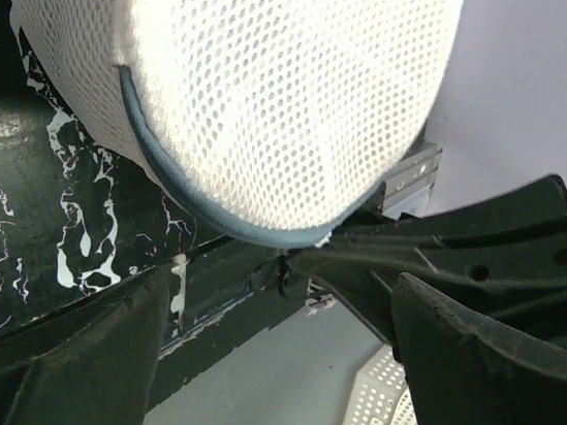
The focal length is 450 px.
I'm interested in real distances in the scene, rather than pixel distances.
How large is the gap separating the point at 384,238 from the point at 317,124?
0.063 meters

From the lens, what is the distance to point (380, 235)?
200mm

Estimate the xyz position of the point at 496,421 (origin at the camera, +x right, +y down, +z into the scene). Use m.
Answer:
(0.037, 0.036, 0.075)

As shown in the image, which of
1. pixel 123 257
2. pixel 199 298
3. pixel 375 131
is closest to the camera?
pixel 375 131

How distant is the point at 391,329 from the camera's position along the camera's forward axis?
0.216 m

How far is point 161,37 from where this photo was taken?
11.6 cm

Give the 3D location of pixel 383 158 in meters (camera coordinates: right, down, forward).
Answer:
(0.047, -0.025, 0.209)

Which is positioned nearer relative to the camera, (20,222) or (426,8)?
(426,8)

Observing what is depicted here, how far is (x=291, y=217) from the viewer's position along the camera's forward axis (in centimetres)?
16.8

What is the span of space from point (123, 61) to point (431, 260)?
14.3 cm

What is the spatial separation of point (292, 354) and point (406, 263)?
14.58 inches

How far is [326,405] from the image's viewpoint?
0.684 meters

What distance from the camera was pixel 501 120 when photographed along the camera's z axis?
629mm

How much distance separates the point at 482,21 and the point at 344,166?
540 millimetres

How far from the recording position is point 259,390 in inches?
19.36

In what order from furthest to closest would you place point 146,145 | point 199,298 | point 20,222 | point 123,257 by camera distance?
1. point 199,298
2. point 123,257
3. point 20,222
4. point 146,145

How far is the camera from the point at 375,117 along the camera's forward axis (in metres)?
0.196

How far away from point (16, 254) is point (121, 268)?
0.068 meters

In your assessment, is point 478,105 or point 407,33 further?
point 478,105

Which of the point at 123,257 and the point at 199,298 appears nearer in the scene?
the point at 123,257

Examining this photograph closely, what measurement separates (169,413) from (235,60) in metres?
0.333

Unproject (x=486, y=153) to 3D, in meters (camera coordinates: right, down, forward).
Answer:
(0.300, -0.087, 0.656)

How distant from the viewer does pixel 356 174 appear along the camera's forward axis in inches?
7.75
